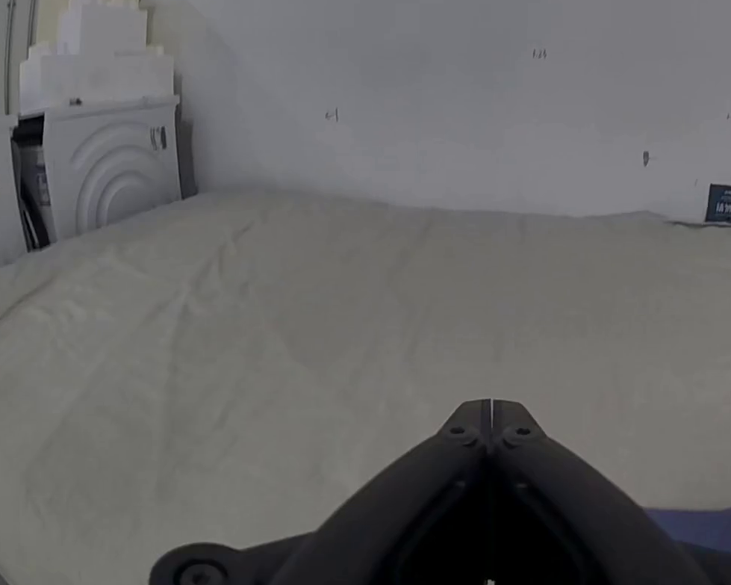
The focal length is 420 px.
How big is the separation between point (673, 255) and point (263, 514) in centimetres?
85.2

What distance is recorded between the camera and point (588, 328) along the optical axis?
51.7 centimetres

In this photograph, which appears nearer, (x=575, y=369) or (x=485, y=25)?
(x=575, y=369)

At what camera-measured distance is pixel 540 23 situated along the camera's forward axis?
3.057ft

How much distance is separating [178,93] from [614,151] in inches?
63.14

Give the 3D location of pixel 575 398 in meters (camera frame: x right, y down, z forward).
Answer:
(0.213, 0.120, 0.404)

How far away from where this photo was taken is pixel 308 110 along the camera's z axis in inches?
51.47

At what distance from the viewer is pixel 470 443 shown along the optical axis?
9.1 centimetres

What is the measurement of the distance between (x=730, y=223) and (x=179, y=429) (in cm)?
136.0

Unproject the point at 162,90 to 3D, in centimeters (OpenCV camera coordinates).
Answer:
(-78.3, -66.9, 134.3)

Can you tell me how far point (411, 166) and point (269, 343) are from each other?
86.6 cm

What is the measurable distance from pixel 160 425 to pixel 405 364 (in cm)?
28.4

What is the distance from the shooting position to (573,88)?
0.971 metres

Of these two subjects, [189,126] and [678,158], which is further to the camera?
[189,126]

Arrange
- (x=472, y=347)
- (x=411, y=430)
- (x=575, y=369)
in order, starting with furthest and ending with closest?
(x=472, y=347) > (x=575, y=369) > (x=411, y=430)

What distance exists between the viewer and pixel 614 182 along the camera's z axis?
102.9 cm

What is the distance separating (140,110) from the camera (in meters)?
1.218

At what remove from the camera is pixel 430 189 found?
1.251 meters

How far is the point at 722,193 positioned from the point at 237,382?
131.2 cm

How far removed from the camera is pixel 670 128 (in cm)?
90.0

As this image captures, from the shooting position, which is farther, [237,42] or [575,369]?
[237,42]

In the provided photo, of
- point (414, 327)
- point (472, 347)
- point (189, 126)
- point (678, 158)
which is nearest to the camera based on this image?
point (472, 347)

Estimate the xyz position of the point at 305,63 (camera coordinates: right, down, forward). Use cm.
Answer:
(-23.4, -71.9, 124.9)
